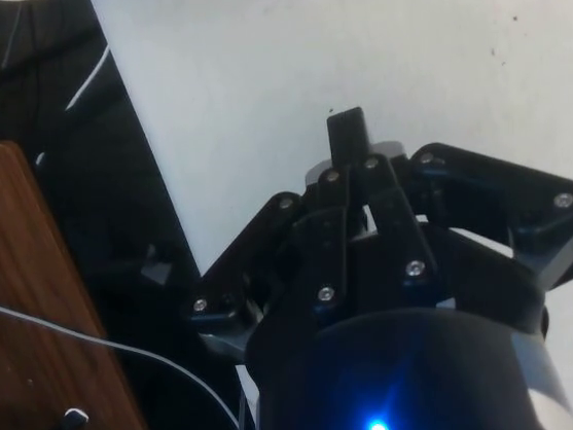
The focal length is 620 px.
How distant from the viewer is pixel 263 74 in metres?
0.46

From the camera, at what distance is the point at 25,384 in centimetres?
88.1

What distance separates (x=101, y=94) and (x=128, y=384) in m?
0.87

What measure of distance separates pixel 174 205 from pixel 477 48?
0.29 metres

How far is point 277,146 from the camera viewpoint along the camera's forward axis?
489mm

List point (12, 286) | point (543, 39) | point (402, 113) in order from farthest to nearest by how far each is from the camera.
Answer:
point (12, 286)
point (402, 113)
point (543, 39)

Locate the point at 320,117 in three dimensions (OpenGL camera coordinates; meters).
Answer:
(0.025, 0.072, -0.463)

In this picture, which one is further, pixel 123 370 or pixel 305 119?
pixel 123 370

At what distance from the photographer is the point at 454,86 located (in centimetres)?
41.8

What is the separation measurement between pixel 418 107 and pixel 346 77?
0.176 feet

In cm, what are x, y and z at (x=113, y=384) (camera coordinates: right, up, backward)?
(-22.4, -22.0, -80.6)

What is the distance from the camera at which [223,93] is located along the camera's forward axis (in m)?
0.48

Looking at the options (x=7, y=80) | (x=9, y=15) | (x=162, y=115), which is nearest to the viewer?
(x=162, y=115)

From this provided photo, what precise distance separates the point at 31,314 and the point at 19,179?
0.21m

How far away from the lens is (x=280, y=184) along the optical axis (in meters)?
0.51

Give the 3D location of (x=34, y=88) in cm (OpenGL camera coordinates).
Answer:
(-61.2, 30.6, -152.5)

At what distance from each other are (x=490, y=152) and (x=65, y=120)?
1.33m

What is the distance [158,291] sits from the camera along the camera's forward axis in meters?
1.81

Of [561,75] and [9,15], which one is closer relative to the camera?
[561,75]

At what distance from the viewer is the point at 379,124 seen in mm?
450

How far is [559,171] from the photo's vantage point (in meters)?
0.42

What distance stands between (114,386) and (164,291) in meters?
1.00

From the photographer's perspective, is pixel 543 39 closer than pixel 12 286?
Yes
